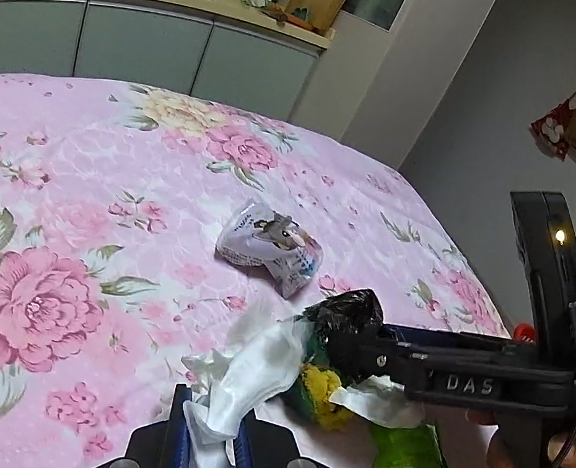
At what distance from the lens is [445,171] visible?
240.0 centimetres

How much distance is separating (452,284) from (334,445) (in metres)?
0.267

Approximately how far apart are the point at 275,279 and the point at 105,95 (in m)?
0.270

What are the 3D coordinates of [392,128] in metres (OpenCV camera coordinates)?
(0.351, -0.353, 1.199)

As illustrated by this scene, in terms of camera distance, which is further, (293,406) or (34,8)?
(34,8)

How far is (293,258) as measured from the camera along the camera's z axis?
0.805ft

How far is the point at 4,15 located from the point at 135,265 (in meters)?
0.986

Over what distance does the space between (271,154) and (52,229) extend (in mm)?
258

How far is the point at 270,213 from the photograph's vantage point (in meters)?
0.268

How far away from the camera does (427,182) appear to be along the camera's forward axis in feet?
8.248

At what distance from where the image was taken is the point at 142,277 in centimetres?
21.5

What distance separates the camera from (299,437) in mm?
182

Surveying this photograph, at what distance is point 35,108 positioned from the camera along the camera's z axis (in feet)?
0.947

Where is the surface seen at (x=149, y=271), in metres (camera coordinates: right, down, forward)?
(-0.083, 0.022, 0.220)

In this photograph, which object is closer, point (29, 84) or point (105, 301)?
point (105, 301)

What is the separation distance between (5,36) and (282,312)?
1049 mm

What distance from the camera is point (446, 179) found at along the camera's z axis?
2.388 metres

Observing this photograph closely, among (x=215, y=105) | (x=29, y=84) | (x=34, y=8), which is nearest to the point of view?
(x=29, y=84)

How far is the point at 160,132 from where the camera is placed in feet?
1.144

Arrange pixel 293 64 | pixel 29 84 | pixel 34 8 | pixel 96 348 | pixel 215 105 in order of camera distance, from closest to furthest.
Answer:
pixel 96 348 → pixel 29 84 → pixel 215 105 → pixel 34 8 → pixel 293 64

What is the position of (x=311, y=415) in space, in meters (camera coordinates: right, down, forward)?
(0.015, 0.094, 0.185)

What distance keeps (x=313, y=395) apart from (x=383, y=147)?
1.170 meters
